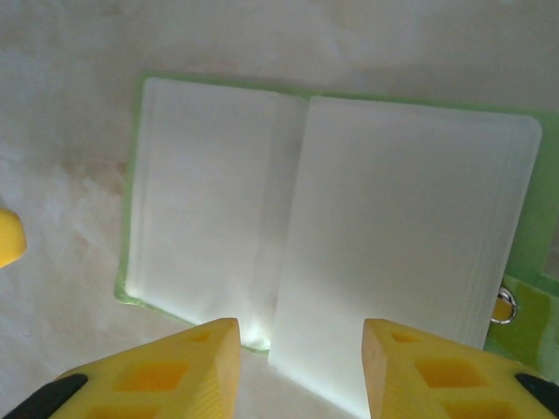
How much farther forward along the tool axis is the wallet located at column 328, row 214 than the fingertips? Measure in inches.

1.3 inches

Side offset from my fingertips to the wallet located at column 328, row 214? Measure in inches.

right: 0.3 inches

For alignment with the strap located at column 533, row 316, is a left correction of the hand required? Return a boolean.

false

Does pointing the jaws straight at the wallet located at column 328, row 214 require an upward or a downward shift in the gripper camera image?

up

